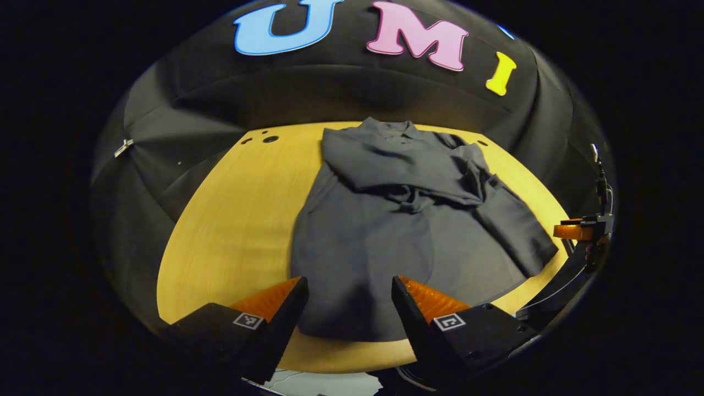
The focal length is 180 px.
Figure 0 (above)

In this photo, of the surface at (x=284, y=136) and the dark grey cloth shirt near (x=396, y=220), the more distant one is the surface at (x=284, y=136).
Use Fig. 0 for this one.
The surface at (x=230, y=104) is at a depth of 16 inches.
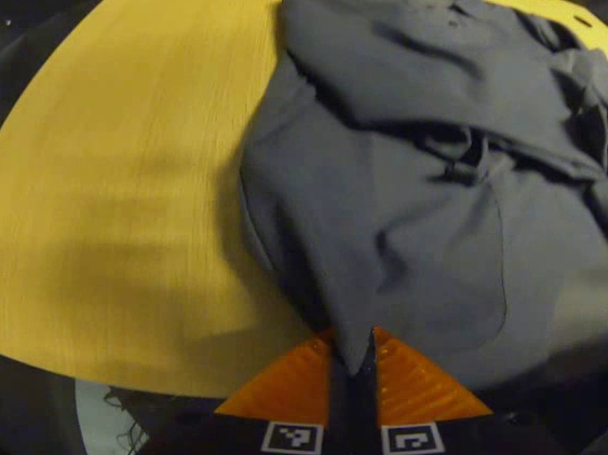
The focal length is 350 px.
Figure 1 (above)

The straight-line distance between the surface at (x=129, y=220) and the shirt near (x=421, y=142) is 9 inches.
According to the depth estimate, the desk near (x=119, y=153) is 10 inches from the camera.
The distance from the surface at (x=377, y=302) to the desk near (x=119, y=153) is 10 inches.
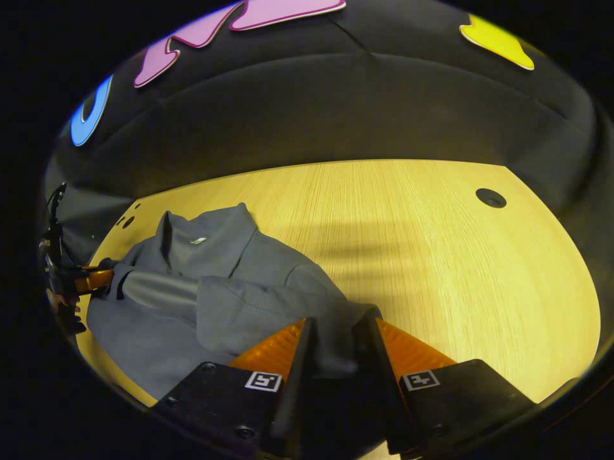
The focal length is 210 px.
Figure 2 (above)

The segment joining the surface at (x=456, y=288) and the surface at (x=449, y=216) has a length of 5 inches.
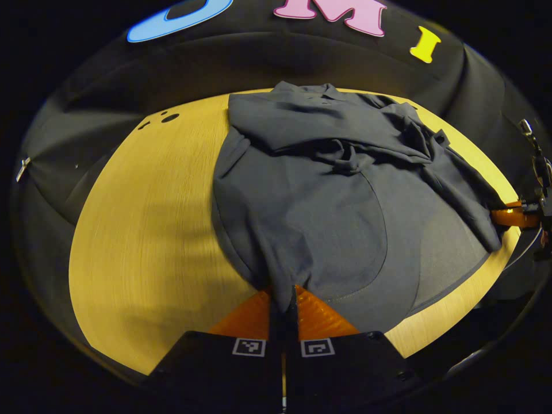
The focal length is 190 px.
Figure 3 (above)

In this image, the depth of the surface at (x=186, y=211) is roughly 8 inches.
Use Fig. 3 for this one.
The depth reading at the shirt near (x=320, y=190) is 8 inches.
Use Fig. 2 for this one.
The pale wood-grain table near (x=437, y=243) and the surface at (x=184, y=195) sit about 20 inches from each other.
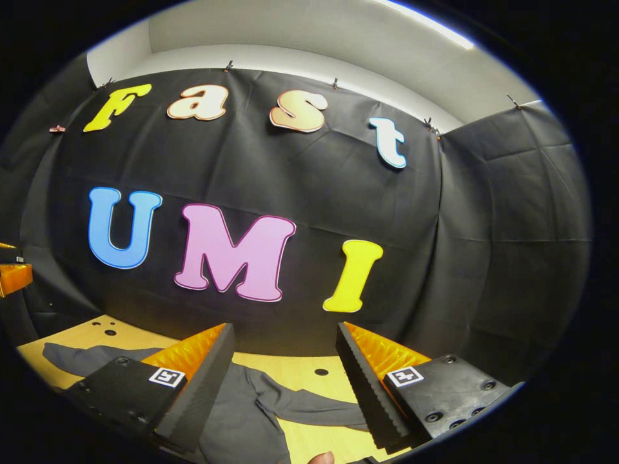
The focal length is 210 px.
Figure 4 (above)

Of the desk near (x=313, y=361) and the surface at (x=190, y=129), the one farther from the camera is the desk near (x=313, y=361).
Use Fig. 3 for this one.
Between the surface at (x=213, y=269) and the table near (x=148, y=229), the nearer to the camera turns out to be the surface at (x=213, y=269).
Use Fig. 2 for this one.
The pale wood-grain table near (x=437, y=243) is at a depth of 8 inches.
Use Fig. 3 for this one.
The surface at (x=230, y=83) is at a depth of 17 inches.
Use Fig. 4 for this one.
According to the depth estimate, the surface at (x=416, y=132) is 36 inches from the camera.
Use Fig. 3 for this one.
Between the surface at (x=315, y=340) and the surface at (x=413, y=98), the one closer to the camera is the surface at (x=315, y=340).
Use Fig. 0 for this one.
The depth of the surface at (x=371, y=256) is 9 inches.
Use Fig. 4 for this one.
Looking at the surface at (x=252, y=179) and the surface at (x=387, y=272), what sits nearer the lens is the surface at (x=252, y=179).
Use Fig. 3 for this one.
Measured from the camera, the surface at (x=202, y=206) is 8 inches away.
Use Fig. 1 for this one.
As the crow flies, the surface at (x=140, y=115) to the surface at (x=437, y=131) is 10 inches.
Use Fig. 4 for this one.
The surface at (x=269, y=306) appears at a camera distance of 26 inches.
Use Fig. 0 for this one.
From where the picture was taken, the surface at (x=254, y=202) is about 11 inches away.
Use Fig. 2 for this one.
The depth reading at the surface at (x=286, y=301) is 7 inches.
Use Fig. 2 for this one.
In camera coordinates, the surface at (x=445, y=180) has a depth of 11 inches.
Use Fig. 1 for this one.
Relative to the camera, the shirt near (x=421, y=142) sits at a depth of 9 inches.
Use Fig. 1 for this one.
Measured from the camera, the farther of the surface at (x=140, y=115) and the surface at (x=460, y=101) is the surface at (x=140, y=115).
